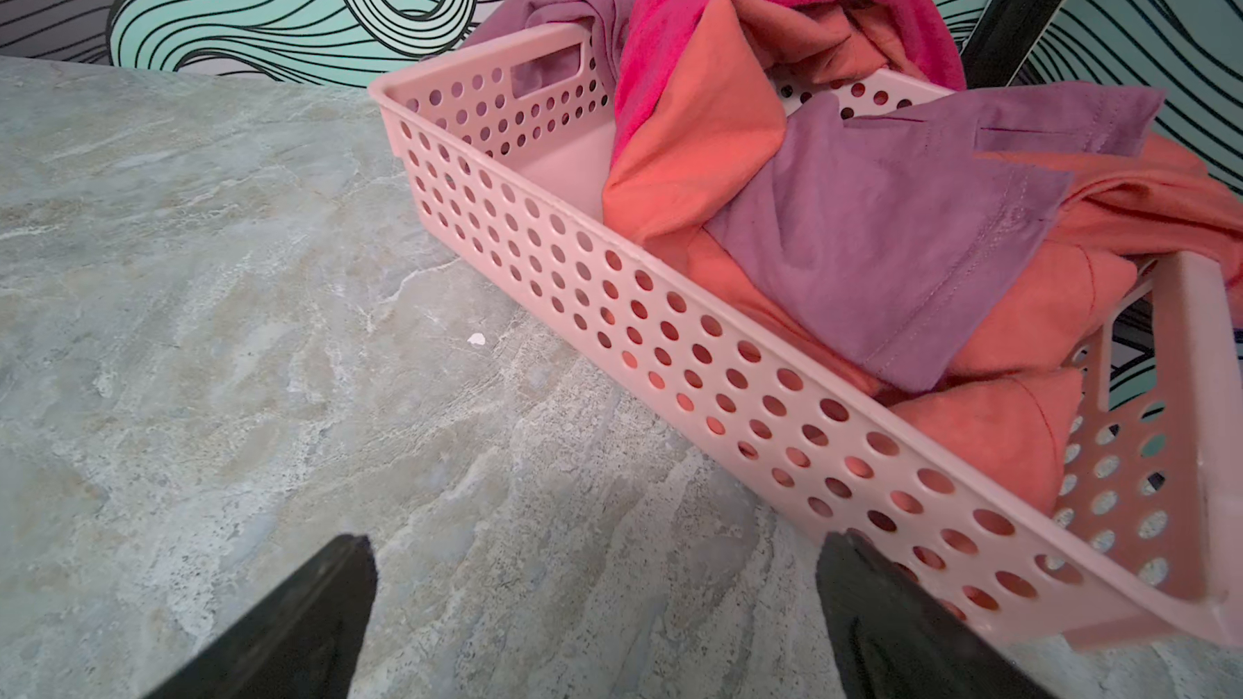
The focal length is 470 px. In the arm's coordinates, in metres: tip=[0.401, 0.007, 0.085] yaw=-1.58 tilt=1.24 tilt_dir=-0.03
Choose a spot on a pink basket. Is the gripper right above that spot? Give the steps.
Pink basket: pixel (631, 313)
Going straight down, the gripper lands at: (572, 647)
Offset right in the image: about 0.018 m
Offset up in the image: about 0.092 m
Image right, in the arm's axes = (cos(yaw), sin(yaw)) = (cos(-1.58), sin(-1.58)) = (-0.009, -1.000)
Image up, in the arm's axes = (-sin(yaw), cos(yaw)) = (1.000, -0.009)
Move = offset right * image right + offset up * image up = 0.018 * (-0.009, -1.000) + 0.092 * (1.000, -0.009) = (0.092, -0.019) m
Goal = tip + move = (0.401, 0.007) + (0.092, -0.019) = (0.493, -0.012) m
Distance to move = sqrt(0.092^2 + (-0.019)^2) = 0.094 m
Lined up (within 0.02 m)? 0.094 >= 0.02, so no
